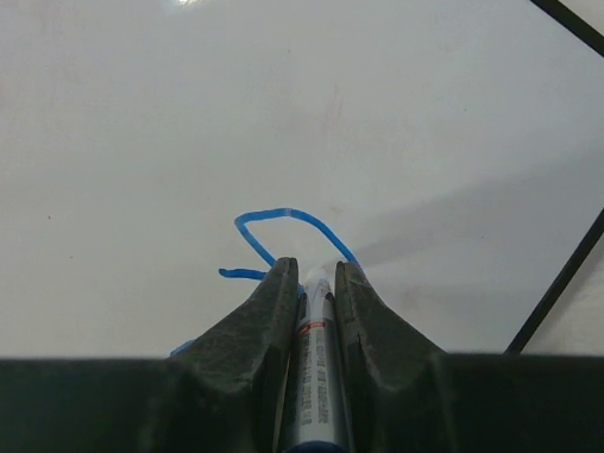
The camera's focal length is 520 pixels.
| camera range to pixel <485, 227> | 8 in |
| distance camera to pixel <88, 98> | 6 in |
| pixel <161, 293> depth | 7 in |
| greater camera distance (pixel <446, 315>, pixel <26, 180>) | pixel <446, 315> |
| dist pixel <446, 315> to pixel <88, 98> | 6 in |
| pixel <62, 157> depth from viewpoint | 7 in |
